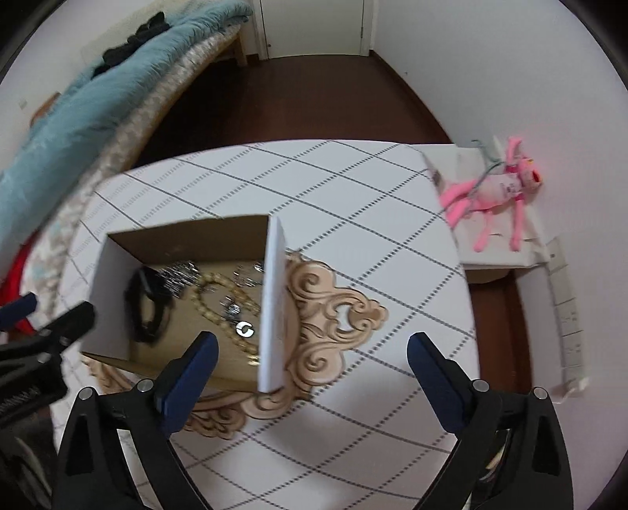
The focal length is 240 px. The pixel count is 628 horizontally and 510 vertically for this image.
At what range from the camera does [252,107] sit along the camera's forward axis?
1071mm

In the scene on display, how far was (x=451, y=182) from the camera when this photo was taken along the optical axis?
1.890 ft

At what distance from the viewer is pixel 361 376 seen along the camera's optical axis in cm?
18.5

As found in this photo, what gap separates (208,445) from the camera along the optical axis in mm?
160

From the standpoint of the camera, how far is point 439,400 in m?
0.069

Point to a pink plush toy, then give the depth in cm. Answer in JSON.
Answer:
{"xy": [499, 188], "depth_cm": 48.2}

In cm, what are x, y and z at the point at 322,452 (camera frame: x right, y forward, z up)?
(0.9, 15.9, -15.6)

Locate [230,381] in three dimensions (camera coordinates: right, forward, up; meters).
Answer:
(-0.064, 0.167, -0.090)

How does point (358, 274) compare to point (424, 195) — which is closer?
point (358, 274)

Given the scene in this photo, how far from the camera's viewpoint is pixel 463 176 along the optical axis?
57.9 cm

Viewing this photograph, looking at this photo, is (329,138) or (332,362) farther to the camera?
(329,138)

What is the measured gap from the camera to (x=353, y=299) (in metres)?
0.213

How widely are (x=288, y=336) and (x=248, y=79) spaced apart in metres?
1.777

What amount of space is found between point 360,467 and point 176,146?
1.348 m

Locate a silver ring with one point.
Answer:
(244,328)

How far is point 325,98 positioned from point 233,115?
505mm

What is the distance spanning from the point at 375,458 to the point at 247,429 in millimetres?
113

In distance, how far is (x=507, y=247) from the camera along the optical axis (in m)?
0.490

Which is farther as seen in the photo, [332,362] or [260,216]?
[332,362]
